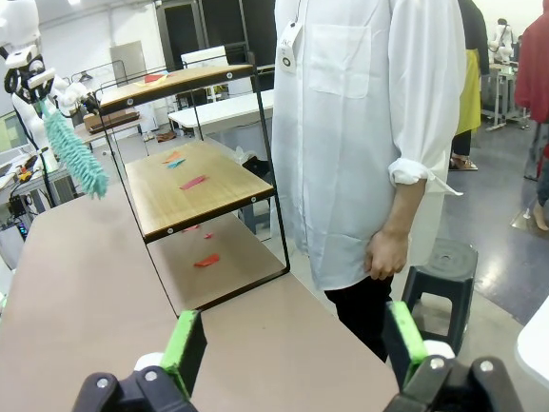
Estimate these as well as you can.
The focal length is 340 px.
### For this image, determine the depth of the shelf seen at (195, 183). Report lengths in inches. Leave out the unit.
22.9

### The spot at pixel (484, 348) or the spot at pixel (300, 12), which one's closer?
spot at pixel (300, 12)

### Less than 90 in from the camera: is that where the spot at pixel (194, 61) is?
no

